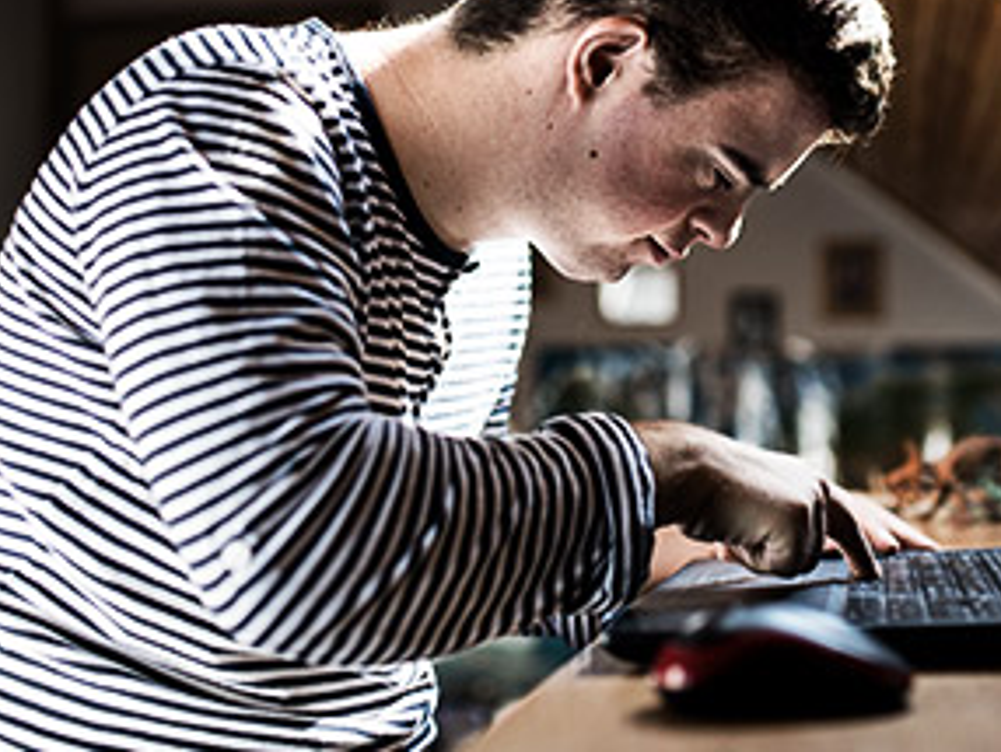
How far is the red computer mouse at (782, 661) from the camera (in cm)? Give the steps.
Edges: (652, 672), (910, 665)
Actual span ≈ 9.7 cm
Apparent span = √((910 - 652)² + (672 - 665)²) = 258 px
Focal length ≈ 1380 px
Distance from the camera = focal length × actual span / apparent span = 1380 × 9.7 / 258 = 51.9 cm
